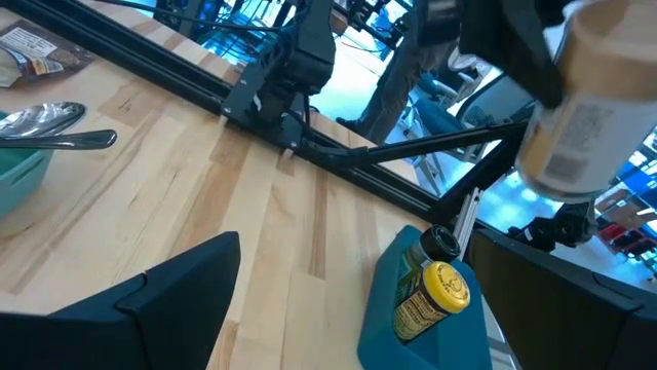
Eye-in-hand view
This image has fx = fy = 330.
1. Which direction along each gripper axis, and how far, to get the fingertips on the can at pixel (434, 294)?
Shift 0.084 m right, 0.139 m down and 0.156 m forward.
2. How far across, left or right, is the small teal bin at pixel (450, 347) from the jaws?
0.129 m right, more or less.
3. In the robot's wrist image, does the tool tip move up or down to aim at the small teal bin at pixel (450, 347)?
Nudge it down.
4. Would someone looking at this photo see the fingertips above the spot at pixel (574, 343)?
Yes.
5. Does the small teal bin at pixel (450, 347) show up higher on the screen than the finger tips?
No.
